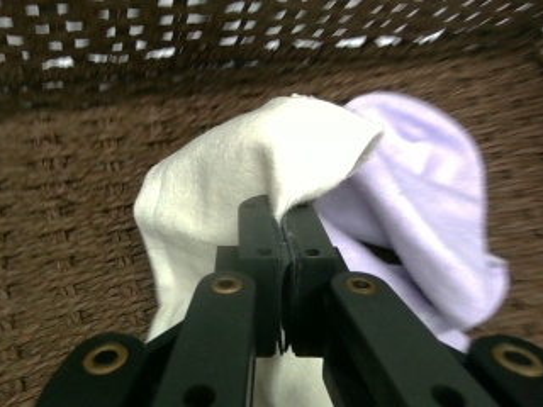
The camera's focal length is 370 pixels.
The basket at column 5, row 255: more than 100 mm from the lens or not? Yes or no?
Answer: Yes
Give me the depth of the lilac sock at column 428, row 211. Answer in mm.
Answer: 159 mm
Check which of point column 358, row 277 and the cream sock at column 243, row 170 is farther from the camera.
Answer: The cream sock at column 243, row 170
